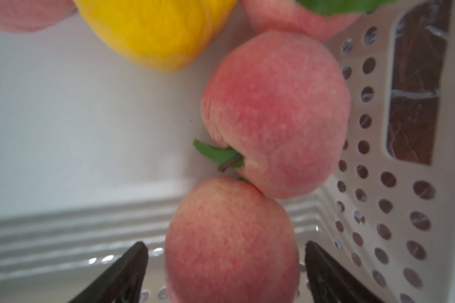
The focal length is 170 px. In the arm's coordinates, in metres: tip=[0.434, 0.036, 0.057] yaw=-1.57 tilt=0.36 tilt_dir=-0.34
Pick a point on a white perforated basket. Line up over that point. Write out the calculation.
White perforated basket: pixel (87, 196)
Spot straight below the gripper: (225, 249)
Offset right in the image ≈ -0.096 m
Offset up in the image ≈ 0.014 m
Image right, in the arm's axes = (cos(yaw), sin(yaw)) = (cos(-1.57), sin(-1.57)) = (0.001, -1.000)
Image up, in the arm's axes = (-sin(yaw), cos(yaw)) = (1.000, 0.001)
Move = offset right × image right + offset up × image up = -0.096 × (0.001, -1.000) + 0.014 × (1.000, 0.001) = (0.014, 0.096) m
New position = tip + move = (0.434, 0.036) + (0.014, 0.096) = (0.448, 0.132) m
Length of the move = √(0.014² + 0.096²) = 0.097 m
Lined up already (within 0.02 m)? 0.097 ≥ 0.02, so no
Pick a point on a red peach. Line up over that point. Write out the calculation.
Red peach: pixel (275, 101)
Spot straight below the gripper: (225, 249)
Offset right in the image ≈ 0.016 m
Offset up in the image ≈ 0.071 m
Image right, in the arm's axes = (cos(yaw), sin(yaw)) = (cos(-1.57), sin(-1.57)) = (0.001, -1.000)
Image up, in the arm's axes = (-sin(yaw), cos(yaw)) = (1.000, 0.001)
Move = offset right × image right + offset up × image up = 0.016 × (0.001, -1.000) + 0.071 × (1.000, 0.001) = (0.071, -0.016) m
New position = tip + move = (0.434, 0.036) + (0.071, -0.016) = (0.505, 0.020) m
Length of the move = √(0.071² + (-0.016)²) = 0.073 m
Lined up already (within 0.02 m)? 0.073 ≥ 0.02, so no
